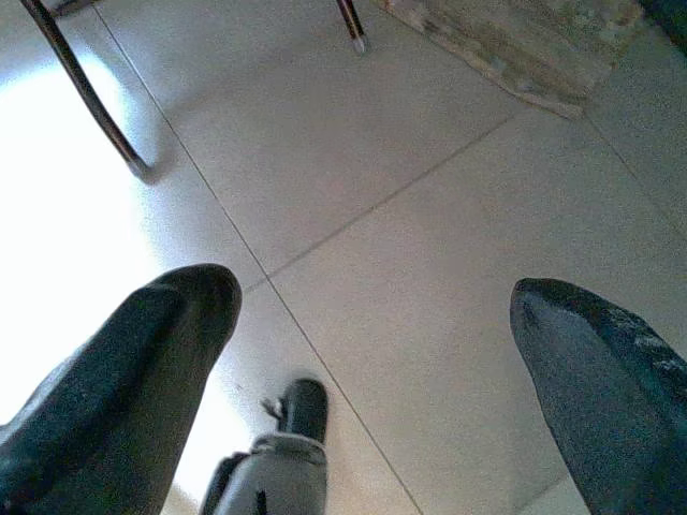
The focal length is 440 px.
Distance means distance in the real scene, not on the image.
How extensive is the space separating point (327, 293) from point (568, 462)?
1.925ft

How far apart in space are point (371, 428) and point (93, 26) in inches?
30.76

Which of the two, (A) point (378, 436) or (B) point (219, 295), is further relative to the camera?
(A) point (378, 436)

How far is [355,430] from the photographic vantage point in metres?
0.639

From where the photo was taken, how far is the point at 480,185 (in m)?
0.687

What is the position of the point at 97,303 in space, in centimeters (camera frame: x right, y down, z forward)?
(-37.9, 7.8, 66.4)

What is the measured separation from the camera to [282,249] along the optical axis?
0.671 m

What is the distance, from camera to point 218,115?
0.695m

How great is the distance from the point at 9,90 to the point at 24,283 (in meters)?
0.317

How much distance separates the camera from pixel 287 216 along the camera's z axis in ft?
2.222

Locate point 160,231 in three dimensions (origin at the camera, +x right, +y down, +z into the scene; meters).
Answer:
(-0.286, -0.033, 0.674)

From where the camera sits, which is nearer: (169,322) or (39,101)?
(169,322)

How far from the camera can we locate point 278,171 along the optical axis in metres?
0.685

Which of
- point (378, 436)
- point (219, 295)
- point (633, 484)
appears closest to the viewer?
point (633, 484)

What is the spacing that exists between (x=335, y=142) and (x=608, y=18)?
0.499 meters

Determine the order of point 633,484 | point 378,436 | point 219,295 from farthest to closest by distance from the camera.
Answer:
point 378,436, point 219,295, point 633,484

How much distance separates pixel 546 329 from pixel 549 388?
0.039 feet

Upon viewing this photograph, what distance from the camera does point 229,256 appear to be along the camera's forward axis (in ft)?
2.196

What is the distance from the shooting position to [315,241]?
0.673m

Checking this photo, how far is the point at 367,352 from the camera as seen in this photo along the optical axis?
0.652m

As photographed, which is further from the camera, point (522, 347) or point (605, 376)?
point (522, 347)

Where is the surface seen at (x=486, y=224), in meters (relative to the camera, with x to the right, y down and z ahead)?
(0.223, -0.044, 0.678)

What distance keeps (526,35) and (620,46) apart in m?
0.161
